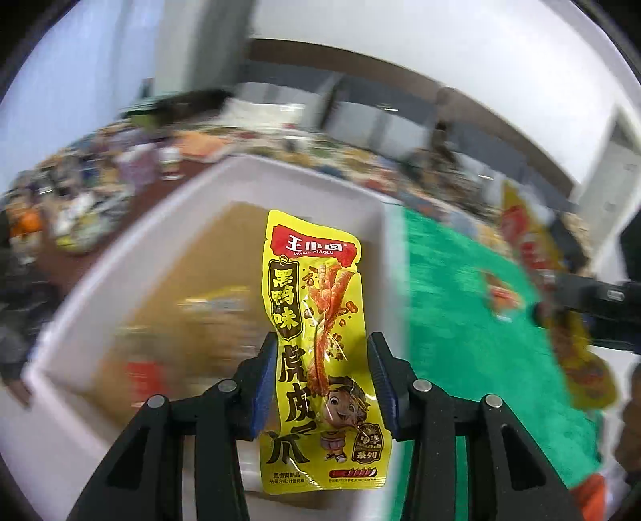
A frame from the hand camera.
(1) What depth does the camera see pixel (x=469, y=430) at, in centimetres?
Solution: About 6.2 centimetres
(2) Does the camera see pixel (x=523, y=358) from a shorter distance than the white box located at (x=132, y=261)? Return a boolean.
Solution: False
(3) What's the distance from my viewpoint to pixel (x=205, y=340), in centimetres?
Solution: About 26.2 centimetres
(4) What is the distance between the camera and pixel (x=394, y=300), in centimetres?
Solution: About 27.1 centimetres
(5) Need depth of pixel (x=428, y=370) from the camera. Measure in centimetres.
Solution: About 33.3 centimetres
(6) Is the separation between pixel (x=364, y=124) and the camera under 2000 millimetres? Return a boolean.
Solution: True
